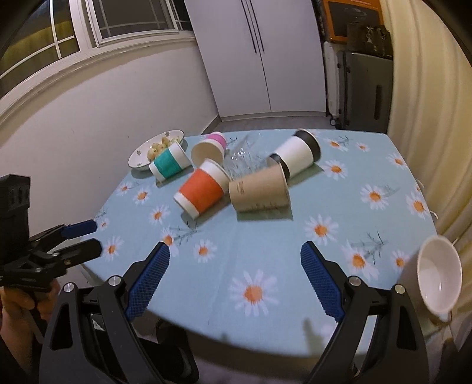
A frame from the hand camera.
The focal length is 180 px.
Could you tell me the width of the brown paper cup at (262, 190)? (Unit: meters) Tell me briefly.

Best guess: 0.057 m.

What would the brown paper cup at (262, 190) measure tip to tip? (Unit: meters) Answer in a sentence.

It comes to about 0.087 m.

